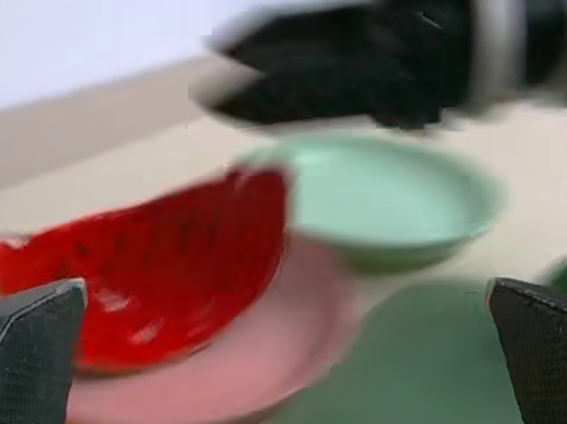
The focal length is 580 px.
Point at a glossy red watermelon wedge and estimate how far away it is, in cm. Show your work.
Location: (174, 264)
Opposite edges: (126, 209), (171, 359)
Size in the image = sqrt((171 - 126)**2 + (359 - 209)**2) = 157 px
True size ~ 8.3 cm
Distance from the camera = focal length * true size / size in the image = 580 * 8.3 / 157 = 30.7 cm
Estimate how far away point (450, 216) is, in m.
0.431
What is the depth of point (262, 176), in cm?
28.6
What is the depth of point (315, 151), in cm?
50.9
